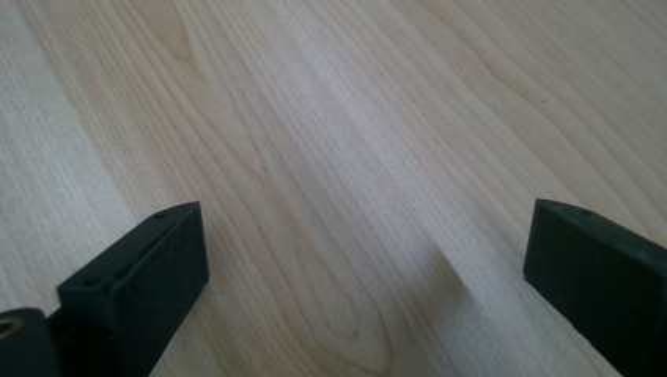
Q: What's the camera's distance to the spot at pixel [159, 178] (centimeters)? No need to be exact. Format: JSON
A: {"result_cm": 11}
Q: camera to the spot at pixel [302, 187] distance pls
[centimeters] No need to be exact. Format: JSON
A: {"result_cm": 11}
Q: So how far is the spot at pixel [505, 146] from the spot at pixel [60, 91] (centimeters)? No need to be exact. Format: JSON
A: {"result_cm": 16}
Q: Measure how much further back the spot at pixel [612, 165] is relative to the spot at pixel [60, 91]. [centimeters] No need to be exact. Format: JSON
A: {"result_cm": 4}
Q: I want to know how far the spot at pixel [137, 241] is from the spot at pixel [302, 187]. [centimeters] No need to be exact. Format: JSON
A: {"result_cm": 6}
Q: How far does the spot at pixel [505, 146] lie from the point of view of this shot (centimeters)? No need to be exact. Format: JSON
A: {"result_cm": 14}
Q: Roughly how far is the spot at pixel [159, 178] from the spot at pixel [200, 263] in the actual scene (centimeters)? No need to be exact. Format: JSON
A: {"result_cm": 4}
